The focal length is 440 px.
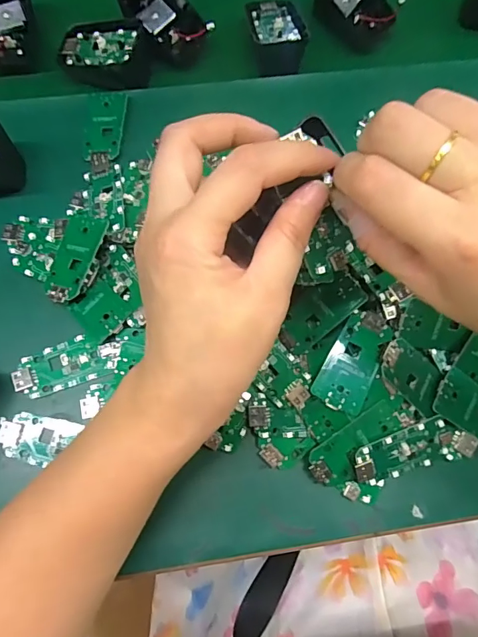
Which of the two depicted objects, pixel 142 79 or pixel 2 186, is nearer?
pixel 2 186

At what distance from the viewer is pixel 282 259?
17.7 cm

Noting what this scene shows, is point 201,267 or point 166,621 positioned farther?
point 166,621

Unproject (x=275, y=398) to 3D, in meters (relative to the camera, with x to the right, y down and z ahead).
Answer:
(0.023, 0.051, 0.281)

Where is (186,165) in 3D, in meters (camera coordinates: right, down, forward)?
(-0.021, -0.063, 0.181)

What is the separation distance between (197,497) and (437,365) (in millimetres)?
177

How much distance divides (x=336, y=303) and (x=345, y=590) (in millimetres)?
197

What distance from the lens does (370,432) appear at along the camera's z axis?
10.74 inches

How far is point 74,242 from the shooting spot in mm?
301

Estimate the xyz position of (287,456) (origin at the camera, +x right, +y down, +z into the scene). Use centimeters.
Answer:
(3.1, 8.8, 28.1)

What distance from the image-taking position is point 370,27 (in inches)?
14.96

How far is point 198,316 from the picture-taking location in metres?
0.163

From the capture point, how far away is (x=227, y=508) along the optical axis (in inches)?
10.97

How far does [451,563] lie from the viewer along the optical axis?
0.301 metres

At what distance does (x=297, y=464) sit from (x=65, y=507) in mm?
146

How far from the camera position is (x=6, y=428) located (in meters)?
0.283

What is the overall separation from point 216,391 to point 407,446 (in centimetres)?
15.8

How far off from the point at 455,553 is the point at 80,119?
16.52 inches

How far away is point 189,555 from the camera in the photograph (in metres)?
0.270

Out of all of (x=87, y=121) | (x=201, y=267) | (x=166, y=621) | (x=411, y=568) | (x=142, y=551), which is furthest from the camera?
(x=166, y=621)

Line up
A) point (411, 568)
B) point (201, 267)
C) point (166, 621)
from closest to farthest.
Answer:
point (201, 267)
point (411, 568)
point (166, 621)

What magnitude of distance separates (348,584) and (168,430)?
21.5 centimetres

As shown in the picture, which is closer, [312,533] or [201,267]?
[201,267]
